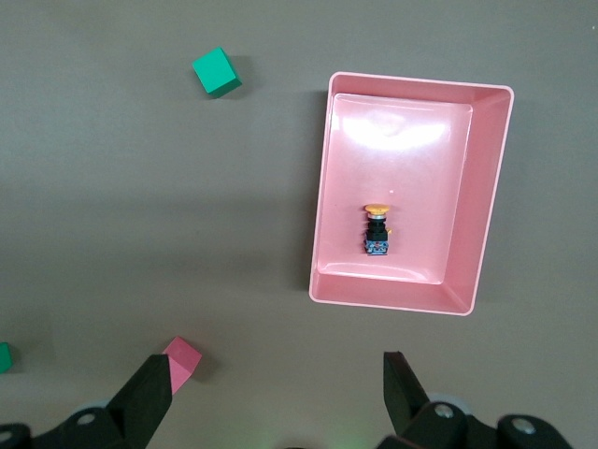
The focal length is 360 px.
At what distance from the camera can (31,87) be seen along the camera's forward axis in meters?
0.583

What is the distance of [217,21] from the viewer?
0.550 metres

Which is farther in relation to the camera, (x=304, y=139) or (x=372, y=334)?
(x=372, y=334)

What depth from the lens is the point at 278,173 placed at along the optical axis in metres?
0.593

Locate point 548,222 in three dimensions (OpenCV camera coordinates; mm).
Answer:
(404, -6, 587)

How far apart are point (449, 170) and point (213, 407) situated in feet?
1.991

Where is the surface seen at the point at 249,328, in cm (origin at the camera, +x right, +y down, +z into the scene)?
(-9.4, 18.5, 65.2)

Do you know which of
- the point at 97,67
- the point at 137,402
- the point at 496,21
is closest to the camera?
the point at 137,402

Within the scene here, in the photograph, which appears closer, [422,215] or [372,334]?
[422,215]

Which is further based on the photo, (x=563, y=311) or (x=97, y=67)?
(x=563, y=311)

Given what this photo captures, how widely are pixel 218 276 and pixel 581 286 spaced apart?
0.621 meters

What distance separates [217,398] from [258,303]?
21.5 cm

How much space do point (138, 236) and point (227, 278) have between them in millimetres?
170

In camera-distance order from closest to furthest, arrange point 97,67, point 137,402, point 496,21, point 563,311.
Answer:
point 137,402 < point 496,21 < point 97,67 < point 563,311

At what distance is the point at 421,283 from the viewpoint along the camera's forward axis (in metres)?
0.613

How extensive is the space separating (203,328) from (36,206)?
36.0cm

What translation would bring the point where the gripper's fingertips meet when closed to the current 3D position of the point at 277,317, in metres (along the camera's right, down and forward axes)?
(-0.031, 0.104, 0.481)

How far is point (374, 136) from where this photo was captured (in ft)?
1.874

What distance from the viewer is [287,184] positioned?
0.597m

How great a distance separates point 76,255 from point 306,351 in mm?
447

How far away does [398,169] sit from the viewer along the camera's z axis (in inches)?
22.85

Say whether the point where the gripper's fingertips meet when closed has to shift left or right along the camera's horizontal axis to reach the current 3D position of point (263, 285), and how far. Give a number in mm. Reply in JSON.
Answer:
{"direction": "left", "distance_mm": 56}

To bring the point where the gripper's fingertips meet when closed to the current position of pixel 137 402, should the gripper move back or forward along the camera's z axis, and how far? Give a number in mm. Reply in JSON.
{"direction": "back", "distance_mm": 45}

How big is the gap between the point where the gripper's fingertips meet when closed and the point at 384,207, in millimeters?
450

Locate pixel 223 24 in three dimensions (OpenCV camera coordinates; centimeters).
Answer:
(-11.9, -30.8, 55.0)

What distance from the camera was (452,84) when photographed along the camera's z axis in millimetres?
463

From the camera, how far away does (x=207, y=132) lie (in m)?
0.585
